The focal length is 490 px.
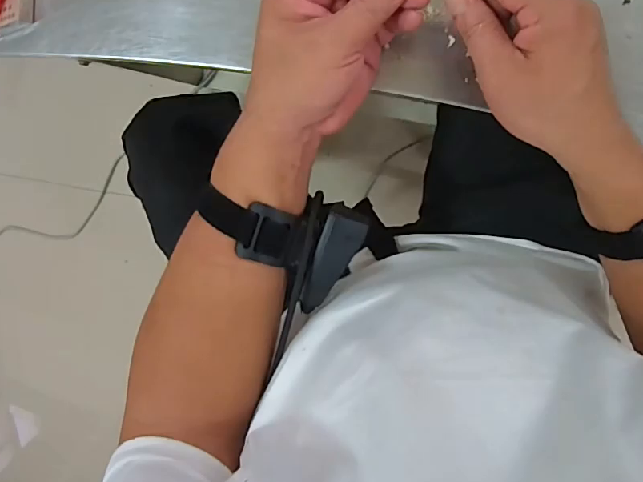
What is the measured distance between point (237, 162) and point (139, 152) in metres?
0.303

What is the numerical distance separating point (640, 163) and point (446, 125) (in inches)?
10.20

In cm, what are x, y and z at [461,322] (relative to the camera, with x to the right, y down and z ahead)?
(8.4, 5.0, 28.7)

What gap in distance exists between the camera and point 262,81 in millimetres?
281

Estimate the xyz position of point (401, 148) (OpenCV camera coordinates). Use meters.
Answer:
(0.172, -0.200, 1.040)

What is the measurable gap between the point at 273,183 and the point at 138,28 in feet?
0.600

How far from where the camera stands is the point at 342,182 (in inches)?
42.07

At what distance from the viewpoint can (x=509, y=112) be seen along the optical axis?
9.78 inches

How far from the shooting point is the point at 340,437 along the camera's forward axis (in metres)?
0.248

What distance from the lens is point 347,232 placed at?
332 mm

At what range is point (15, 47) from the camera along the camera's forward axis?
367 millimetres

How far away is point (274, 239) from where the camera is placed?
1.014ft

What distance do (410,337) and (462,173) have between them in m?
0.219

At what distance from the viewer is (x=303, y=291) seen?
337 millimetres

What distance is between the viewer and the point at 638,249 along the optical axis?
0.263m

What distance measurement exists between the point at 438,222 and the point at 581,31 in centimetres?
25.7

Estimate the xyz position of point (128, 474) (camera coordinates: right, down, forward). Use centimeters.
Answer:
(-12.2, 14.4, 26.3)
